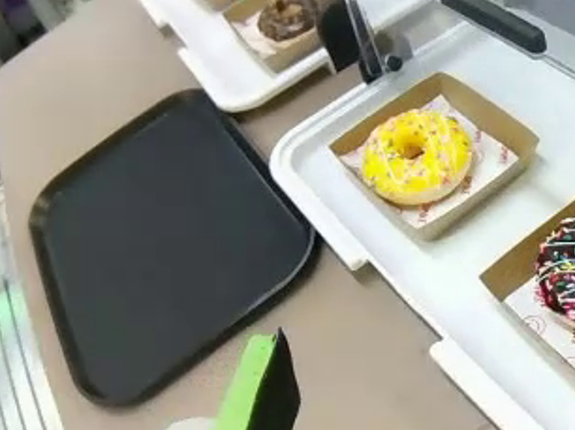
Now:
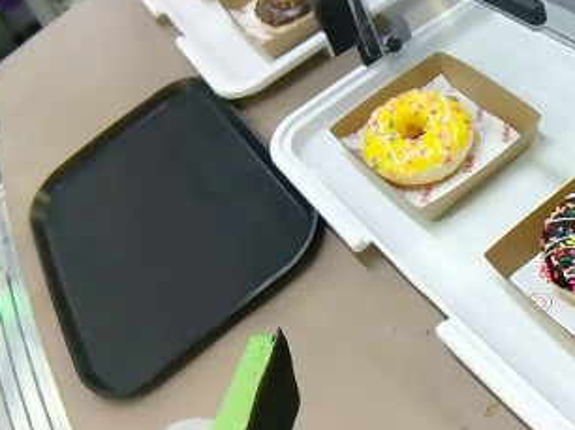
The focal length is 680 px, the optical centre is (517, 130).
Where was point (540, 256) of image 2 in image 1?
[534, 279]
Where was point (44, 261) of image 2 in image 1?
[42, 268]
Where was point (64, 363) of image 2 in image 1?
[60, 369]
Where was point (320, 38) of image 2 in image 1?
[322, 54]
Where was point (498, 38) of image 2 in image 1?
[499, 61]
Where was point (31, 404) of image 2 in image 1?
[25, 409]
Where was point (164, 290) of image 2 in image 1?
[161, 301]
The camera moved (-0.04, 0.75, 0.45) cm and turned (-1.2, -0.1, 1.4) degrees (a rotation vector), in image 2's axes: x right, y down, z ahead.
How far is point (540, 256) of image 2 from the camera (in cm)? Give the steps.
Match in image 1: (534, 279)
Lens distortion: small
Corrected for the turn = (534, 279) rotated by (1.2, 0.1, -1.4) degrees = (539, 264)
Shift in y = 264 - 256 = 8 px, too small to triangulate
Estimated depth: about 46.7 cm
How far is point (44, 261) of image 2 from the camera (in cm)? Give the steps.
Match in image 1: (42, 268)
Lens distortion: too large to triangulate
Estimated depth: about 55.9 cm
